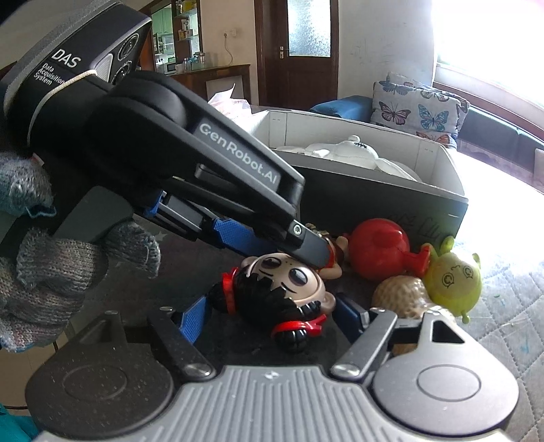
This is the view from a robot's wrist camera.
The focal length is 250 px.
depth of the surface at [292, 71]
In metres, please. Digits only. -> 2.143
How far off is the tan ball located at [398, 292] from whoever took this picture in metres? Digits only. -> 0.164
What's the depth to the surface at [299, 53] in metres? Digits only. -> 2.089
